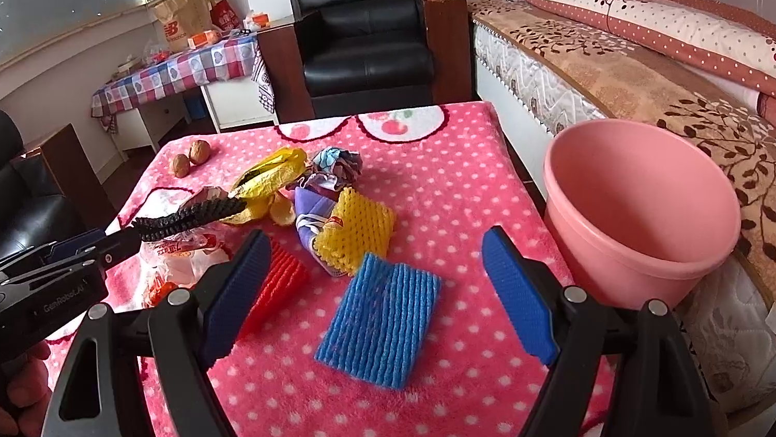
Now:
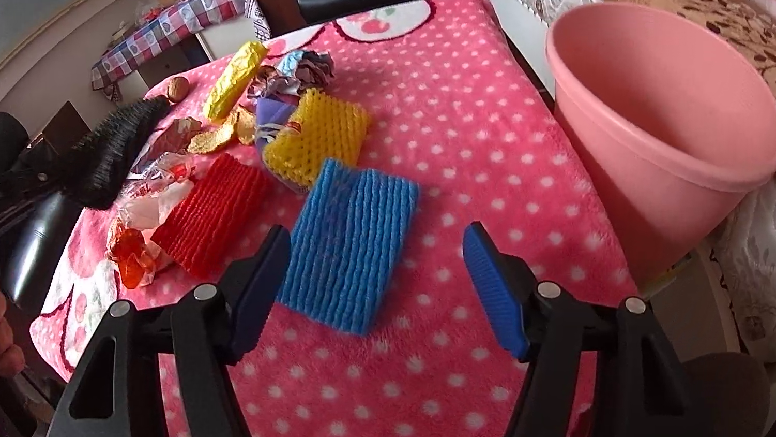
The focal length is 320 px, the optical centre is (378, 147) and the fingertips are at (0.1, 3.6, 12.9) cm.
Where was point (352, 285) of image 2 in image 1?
[390, 352]
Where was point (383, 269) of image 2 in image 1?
[415, 341]
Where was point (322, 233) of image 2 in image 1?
[364, 312]
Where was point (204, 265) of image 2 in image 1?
[249, 329]
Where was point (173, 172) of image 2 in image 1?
[204, 238]
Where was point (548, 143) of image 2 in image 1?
[540, 248]
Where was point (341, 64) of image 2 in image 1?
[365, 161]
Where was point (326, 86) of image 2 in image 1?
[354, 183]
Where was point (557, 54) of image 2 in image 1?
[552, 172]
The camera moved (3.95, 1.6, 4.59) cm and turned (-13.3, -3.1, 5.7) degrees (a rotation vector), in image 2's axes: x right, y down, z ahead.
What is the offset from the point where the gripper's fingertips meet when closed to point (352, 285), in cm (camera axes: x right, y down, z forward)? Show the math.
Same point in image 1: (390, 352)
Lens distortion: too large to triangulate
Estimated depth ≈ 14.2 cm
Right of the camera ≈ -1.2 cm
Down from the camera ≈ 6.6 cm
From the fingertips = (right, down, depth) - fingertips = (-1.2, 6.6, 14.2) - (0.1, 3.6, 12.9) = (-1.3, 3.0, 1.3) cm
Between the fingers? no
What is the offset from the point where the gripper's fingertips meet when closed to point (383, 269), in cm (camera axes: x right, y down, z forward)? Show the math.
Same point in image 1: (415, 341)
Lens distortion: too large to triangulate
Estimated depth ≈ 14.3 cm
Right of the camera ≈ 0.2 cm
Down from the camera ≈ 5.8 cm
From the fingertips = (right, down, depth) - fingertips = (0.2, 5.8, 14.3) - (0.1, 3.6, 12.9) = (0.1, 2.2, 1.4) cm
Between the fingers? no
